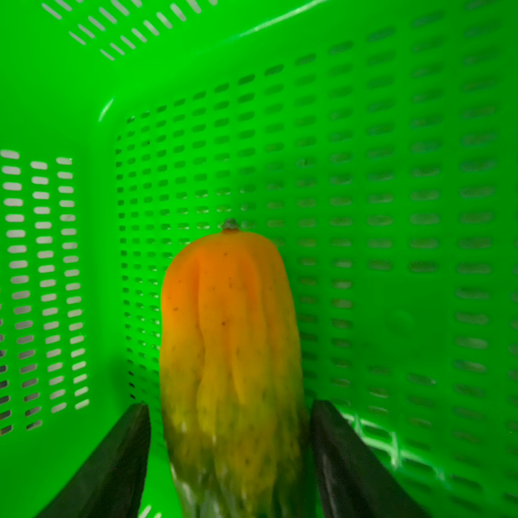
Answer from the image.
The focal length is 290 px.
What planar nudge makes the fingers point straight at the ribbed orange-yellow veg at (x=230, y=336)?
Just 2 mm to the right and 29 mm up.
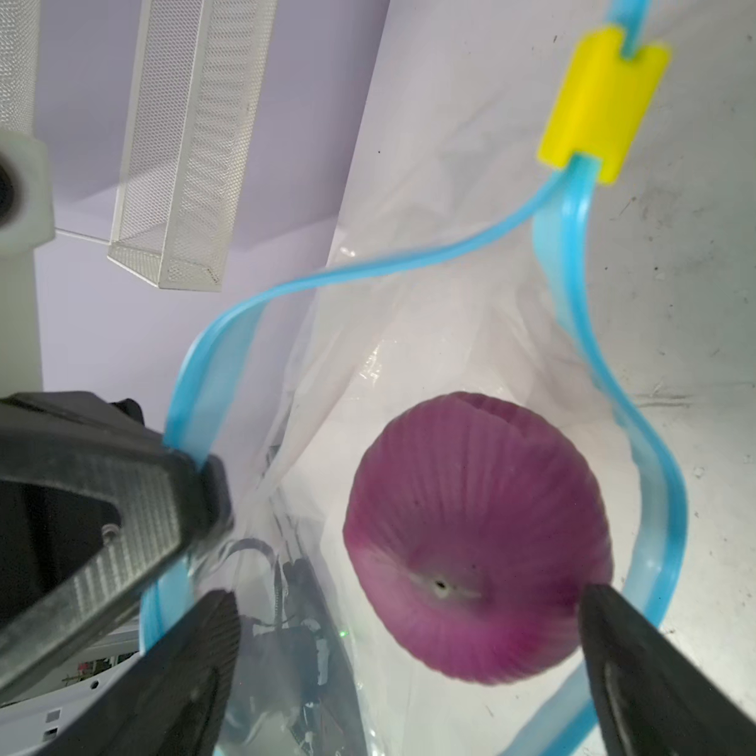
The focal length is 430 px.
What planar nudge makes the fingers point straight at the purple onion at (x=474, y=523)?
Just 18 mm to the right and 13 mm up.
